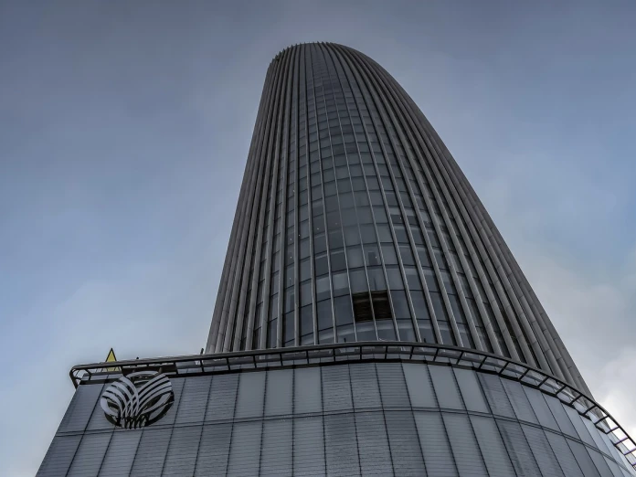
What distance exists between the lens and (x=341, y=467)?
24719mm

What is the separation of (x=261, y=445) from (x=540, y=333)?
97.9 ft

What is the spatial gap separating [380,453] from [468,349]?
9.53 meters

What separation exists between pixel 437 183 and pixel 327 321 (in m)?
28.1

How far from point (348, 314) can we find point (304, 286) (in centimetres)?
632

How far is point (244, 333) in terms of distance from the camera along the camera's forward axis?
158ft

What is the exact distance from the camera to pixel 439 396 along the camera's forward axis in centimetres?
2911

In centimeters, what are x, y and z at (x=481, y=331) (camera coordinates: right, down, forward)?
(1372, 779, 4284)

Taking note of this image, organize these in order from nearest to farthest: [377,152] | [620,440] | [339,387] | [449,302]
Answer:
[339,387], [620,440], [449,302], [377,152]

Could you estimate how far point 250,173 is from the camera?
76.5 m

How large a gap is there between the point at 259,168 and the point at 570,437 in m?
54.1

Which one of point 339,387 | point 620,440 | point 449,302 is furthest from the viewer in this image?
point 449,302

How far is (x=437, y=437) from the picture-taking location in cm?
2637

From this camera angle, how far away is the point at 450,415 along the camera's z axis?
27978 mm

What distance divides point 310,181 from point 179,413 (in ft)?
122

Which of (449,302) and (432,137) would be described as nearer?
(449,302)

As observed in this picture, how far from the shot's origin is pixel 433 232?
52.6 metres

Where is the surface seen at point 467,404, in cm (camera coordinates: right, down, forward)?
(849, 942, 2896)

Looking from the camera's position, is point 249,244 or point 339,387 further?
point 249,244

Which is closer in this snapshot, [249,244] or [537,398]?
[537,398]

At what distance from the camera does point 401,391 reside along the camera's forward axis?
2885 cm

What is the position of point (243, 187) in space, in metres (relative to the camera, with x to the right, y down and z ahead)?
(-11.21, -7.65, 77.41)
